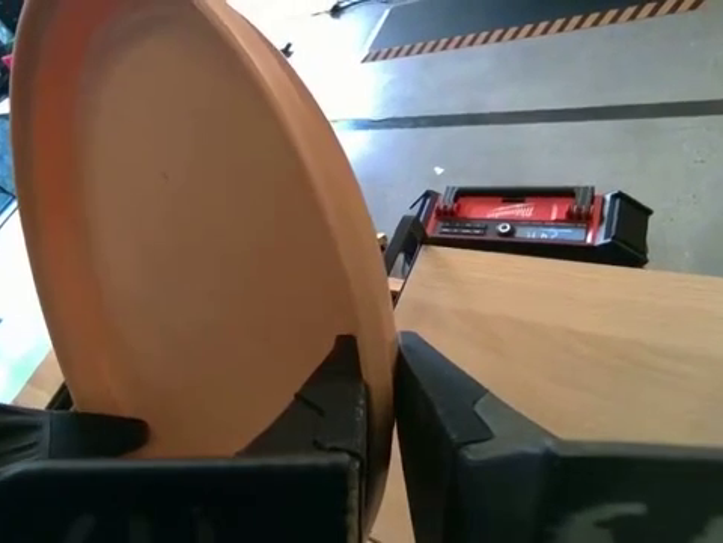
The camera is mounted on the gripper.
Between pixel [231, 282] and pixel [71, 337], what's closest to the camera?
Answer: pixel [231, 282]
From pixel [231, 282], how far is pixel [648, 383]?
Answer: 229 mm
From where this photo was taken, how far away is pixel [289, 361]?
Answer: 130 mm
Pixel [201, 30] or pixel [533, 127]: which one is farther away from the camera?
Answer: pixel [533, 127]
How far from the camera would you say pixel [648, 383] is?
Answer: 262 mm
